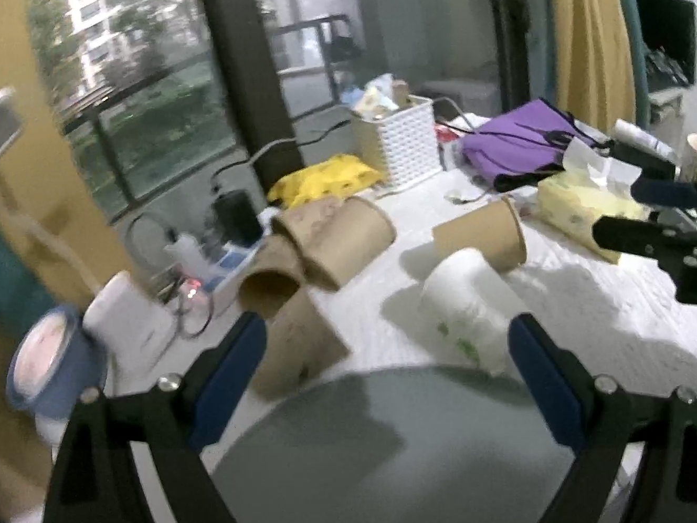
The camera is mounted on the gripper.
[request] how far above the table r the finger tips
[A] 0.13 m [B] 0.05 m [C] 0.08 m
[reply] [A]
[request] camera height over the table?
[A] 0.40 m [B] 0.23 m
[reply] [B]
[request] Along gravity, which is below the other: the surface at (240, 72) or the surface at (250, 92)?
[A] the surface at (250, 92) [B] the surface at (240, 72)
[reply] [A]
